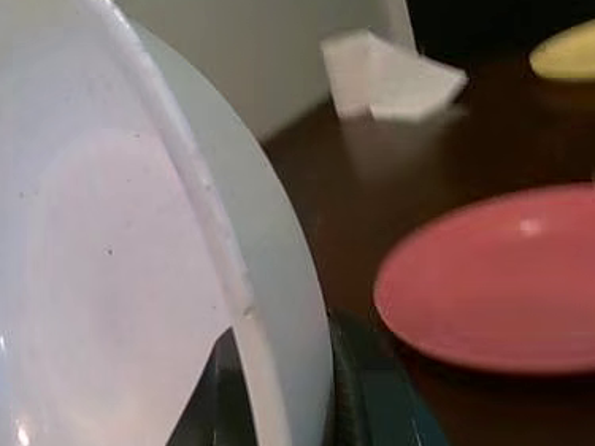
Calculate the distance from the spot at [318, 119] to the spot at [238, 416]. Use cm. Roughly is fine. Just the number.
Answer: 84
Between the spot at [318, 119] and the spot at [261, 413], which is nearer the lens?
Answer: spot at [261, 413]
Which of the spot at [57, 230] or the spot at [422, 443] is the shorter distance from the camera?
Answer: spot at [422, 443]
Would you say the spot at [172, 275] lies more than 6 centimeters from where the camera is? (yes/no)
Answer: Yes
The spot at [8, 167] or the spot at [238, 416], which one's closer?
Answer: spot at [238, 416]
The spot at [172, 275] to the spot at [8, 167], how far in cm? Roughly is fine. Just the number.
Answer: 5
